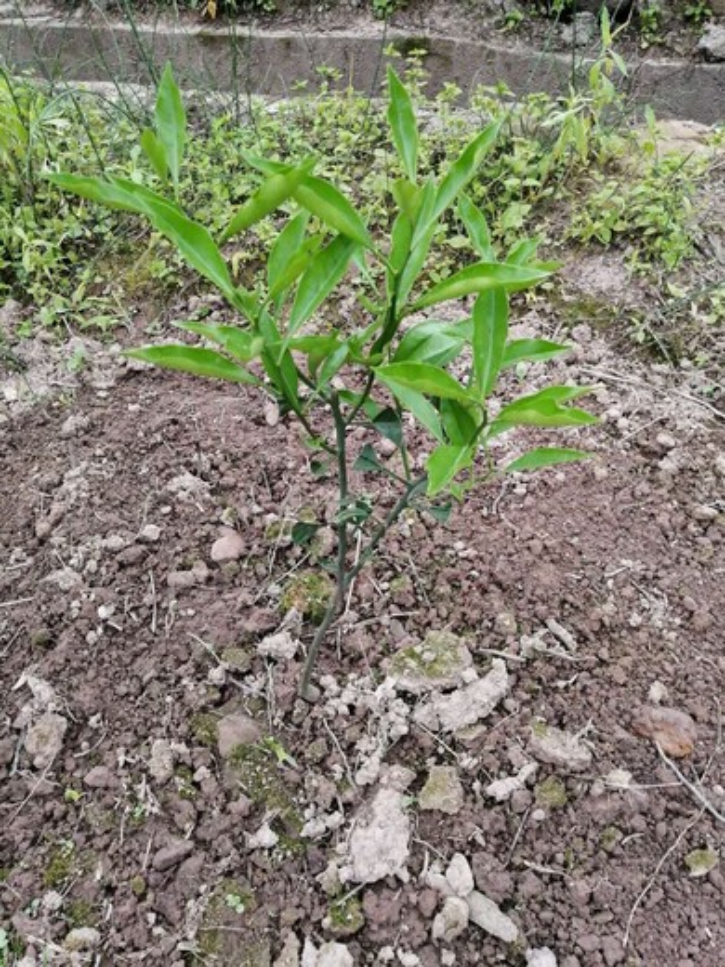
- The spot at (203, 662) farther than the green leaf seen at (480, 281) by?
- My estimate is 0.42 m.
- How far is the spot at (657, 657) from me, looking through this camera?
- 1.32 m.
- How much is the distance from the spot at (657, 657) to the green leaf seen at (480, 281)?
- About 0.56 m, straight-line.
- What is the true 3D distance from the spot at (203, 662) to the spot at (344, 655)?
- It comes to 0.14 m.
- Along the viewing direction, how far away is the spot at (499, 644)?
- The spot at (499, 644) sits about 1.33 m away.
